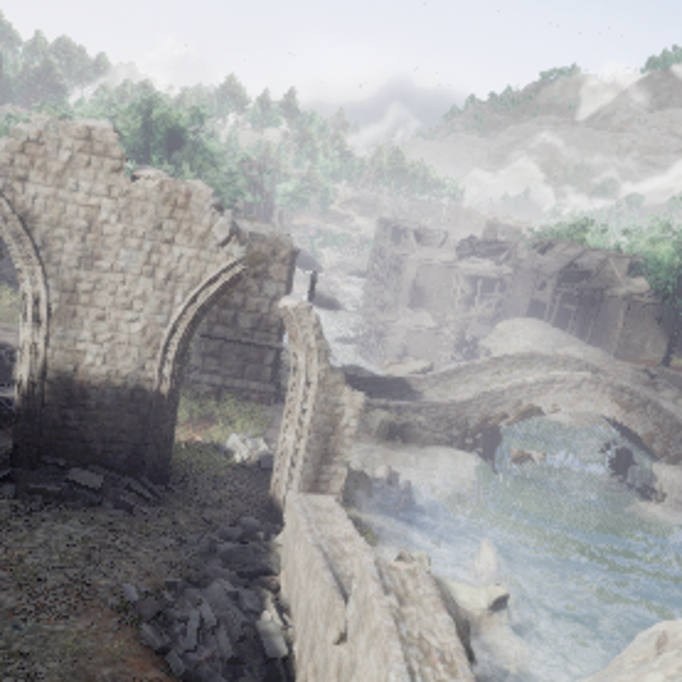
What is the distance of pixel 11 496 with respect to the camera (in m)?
16.4

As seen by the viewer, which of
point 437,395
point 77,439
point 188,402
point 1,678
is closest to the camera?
point 1,678

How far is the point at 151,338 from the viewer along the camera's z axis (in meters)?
17.6

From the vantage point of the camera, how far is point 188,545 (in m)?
16.0

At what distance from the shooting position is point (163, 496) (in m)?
18.3

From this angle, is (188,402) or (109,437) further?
(188,402)

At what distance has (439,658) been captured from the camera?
7.35 meters

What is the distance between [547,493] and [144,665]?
24537 mm

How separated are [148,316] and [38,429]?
3457 mm

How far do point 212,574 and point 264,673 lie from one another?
314 centimetres

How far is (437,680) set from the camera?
275 inches

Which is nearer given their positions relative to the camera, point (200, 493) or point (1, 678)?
point (1, 678)

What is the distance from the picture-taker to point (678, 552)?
28.5m

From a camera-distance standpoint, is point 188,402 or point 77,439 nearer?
point 77,439

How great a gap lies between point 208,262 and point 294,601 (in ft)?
25.6

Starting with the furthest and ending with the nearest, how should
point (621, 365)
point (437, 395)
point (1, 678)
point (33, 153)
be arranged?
point (621, 365) → point (437, 395) → point (33, 153) → point (1, 678)

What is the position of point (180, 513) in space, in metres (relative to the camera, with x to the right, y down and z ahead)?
(-3.58, 3.97, 17.65)

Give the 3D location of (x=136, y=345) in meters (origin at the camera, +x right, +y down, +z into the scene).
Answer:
(-4.45, 0.21, 17.63)

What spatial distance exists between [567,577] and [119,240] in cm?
1731

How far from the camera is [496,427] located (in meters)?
33.3

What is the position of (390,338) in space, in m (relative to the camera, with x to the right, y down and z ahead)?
(4.66, 0.16, 72.74)

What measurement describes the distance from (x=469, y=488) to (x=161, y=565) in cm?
1683

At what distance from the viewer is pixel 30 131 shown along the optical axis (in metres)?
16.3
